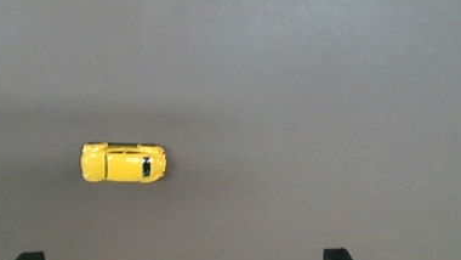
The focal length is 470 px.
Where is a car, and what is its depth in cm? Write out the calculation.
Pixel: (124, 163)
Edge pixels: (80, 161), (166, 164)
Size in the image = √((166 − 80)² + (164 − 161)²) = 86 px
Physical size ≈ 10.5 cm
Depth = focal length × physical size ÷ size in the image = 470 × 10.5 ÷ 86 = 57.4 cm
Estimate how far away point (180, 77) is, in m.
0.596
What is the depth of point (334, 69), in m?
0.588
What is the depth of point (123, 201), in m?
0.613
